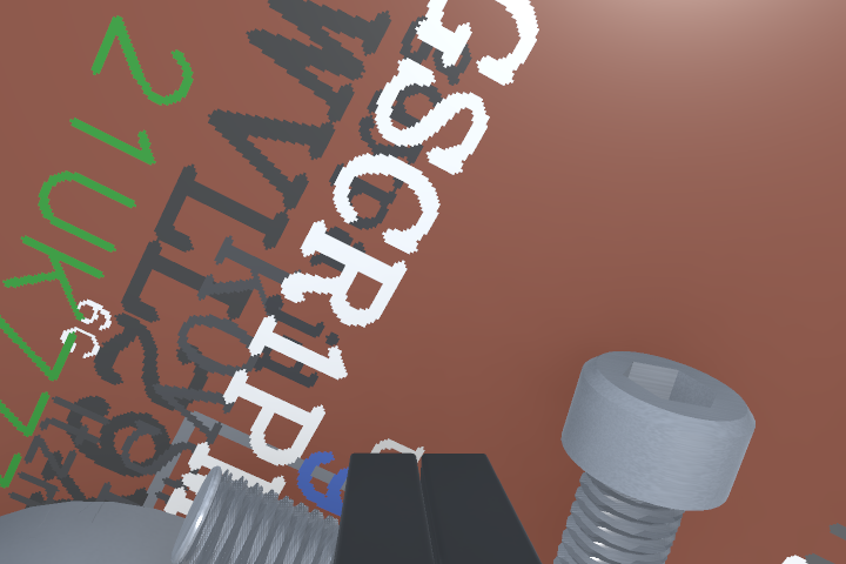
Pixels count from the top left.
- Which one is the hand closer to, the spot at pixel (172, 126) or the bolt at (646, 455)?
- Of the bolt at (646, 455) and the spot at pixel (172, 126), the fingertips are closer to the bolt at (646, 455).
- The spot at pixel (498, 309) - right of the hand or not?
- yes
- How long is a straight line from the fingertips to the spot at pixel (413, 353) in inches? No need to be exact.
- From the fingertips, the distance to the spot at pixel (413, 353) comes to 1 inch.
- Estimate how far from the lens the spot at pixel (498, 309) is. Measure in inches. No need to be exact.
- The distance from the camera to the spot at pixel (498, 309) is 5 inches.
